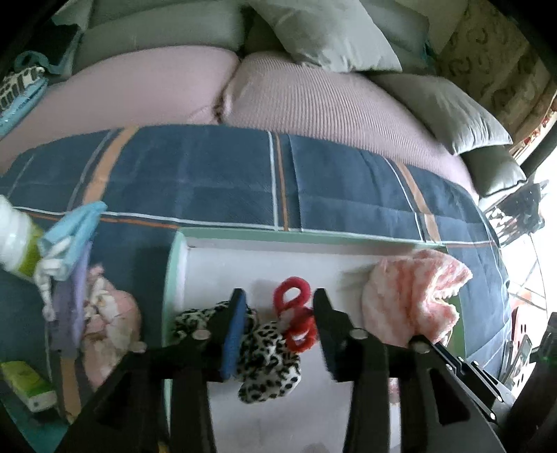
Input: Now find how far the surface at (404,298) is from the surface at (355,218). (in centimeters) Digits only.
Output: 10.0
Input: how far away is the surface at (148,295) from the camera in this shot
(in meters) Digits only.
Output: 0.141
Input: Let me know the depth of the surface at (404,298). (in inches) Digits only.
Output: 6.0
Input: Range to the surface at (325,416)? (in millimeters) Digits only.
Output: 126
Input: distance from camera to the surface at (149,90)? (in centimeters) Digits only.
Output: 27.1
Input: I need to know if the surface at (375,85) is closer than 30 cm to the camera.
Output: No.
